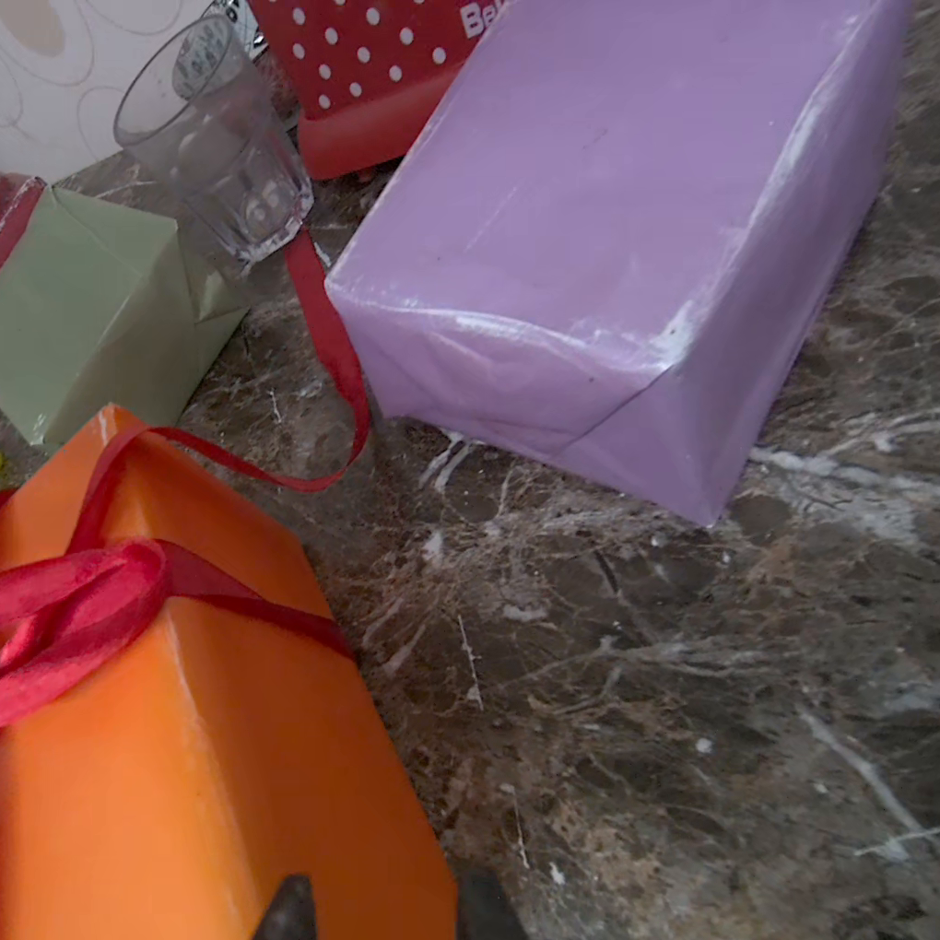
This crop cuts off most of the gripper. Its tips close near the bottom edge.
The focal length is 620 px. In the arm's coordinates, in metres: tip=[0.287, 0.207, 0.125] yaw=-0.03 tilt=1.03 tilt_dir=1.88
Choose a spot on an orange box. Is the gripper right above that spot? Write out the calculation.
Orange box: at (213, 773)
Spot straight below the gripper: (571, 898)
Error right in the image ≈ -0.045 m
Error up in the image ≈ 0.021 m
Image right, in the arm's axes = (cos(yaw), sin(yaw)) = (cos(-0.03), sin(-0.03)) = (1.000, -0.030)
Image up, in the arm's axes = (-sin(yaw), cos(yaw)) = (0.030, 1.000)
Move = error right * image right + error up * image up = -0.045 * (1.000, -0.030) + 0.021 * (0.030, 1.000) = (-0.044, 0.022) m
Target = tip + move = (0.287, 0.207) + (-0.044, 0.022) = (0.243, 0.229) m
Distance to move = sqrt((-0.044)^2 + 0.022^2) = 0.049 m
Lined up (within 0.02 m)? 0.049 >= 0.02, so no
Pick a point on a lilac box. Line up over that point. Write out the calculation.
Lilac box: at (581, 278)
Spot straight below the gripper: (571, 898)
Error right in the image ≈ 0.040 m
Error up in the image ≈ 0.139 m
Image right, in the arm's axes = (cos(yaw), sin(yaw)) = (cos(-0.03), sin(-0.03)) = (1.000, -0.030)
Image up, in the arm's axes = (-sin(yaw), cos(yaw)) = (0.030, 1.000)
Move = error right * image right + error up * image up = 0.040 * (1.000, -0.030) + 0.139 * (0.030, 1.000) = (0.044, 0.138) m
Target = tip + move = (0.287, 0.207) + (0.044, 0.138) = (0.331, 0.345) m
Distance to move = sqrt(0.044^2 + 0.138^2) = 0.145 m
Already lined up (within 0.02 m)? 0.145 >= 0.02, so no
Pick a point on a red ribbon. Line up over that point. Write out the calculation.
Red ribbon: at (77, 605)
Spot straight below the gripper: (571, 898)
Error right in the image ≈ -0.090 m
Error up in the image ≈ 0.061 m
Image right, in the arm's axes = (cos(yaw), sin(yaw)) = (cos(-0.03), sin(-0.03)) = (1.000, -0.030)
Image up, in the arm's axes = (-sin(yaw), cos(yaw)) = (0.030, 1.000)
Move = error right * image right + error up * image up = -0.090 * (1.000, -0.030) + 0.061 * (0.030, 1.000) = (-0.088, 0.064) m
Target = tip + move = (0.287, 0.207) + (-0.088, 0.064) = (0.199, 0.271) m
Distance to move = sqrt((-0.088)^2 + 0.064^2) = 0.109 m
Already lined up (within 0.02 m)? 0.109 >= 0.02, so no
